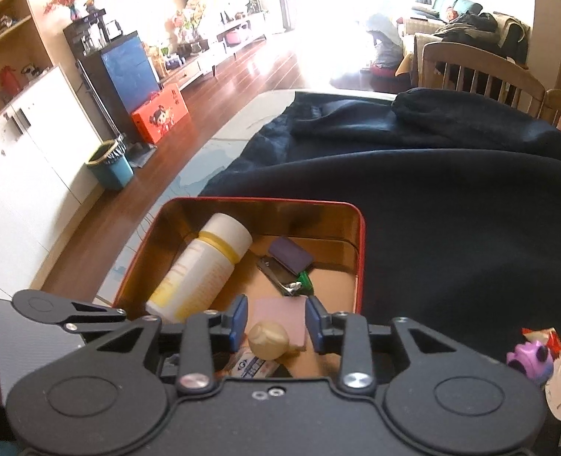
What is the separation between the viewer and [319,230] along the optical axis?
9.75 inches

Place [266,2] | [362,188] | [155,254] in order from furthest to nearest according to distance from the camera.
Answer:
[266,2] → [362,188] → [155,254]

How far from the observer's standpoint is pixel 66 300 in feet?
0.450

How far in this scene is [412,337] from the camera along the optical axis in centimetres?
8.0

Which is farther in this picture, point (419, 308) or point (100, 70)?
point (100, 70)

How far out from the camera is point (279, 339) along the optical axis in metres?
0.176

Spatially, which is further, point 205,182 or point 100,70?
point 100,70

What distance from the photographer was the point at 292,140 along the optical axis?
1.244 feet

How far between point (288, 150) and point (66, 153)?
5.821 feet

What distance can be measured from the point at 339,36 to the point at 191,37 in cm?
190.7

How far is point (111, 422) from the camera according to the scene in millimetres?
36

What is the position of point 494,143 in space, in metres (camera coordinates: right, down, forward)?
(0.294, -0.119, 0.281)

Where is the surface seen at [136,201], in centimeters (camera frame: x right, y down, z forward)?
(-90.7, -17.6, 157.4)

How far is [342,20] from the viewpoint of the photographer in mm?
3039

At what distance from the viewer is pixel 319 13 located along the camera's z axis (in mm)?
3302

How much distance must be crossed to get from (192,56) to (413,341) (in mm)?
3125

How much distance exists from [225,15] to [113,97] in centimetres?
225.5
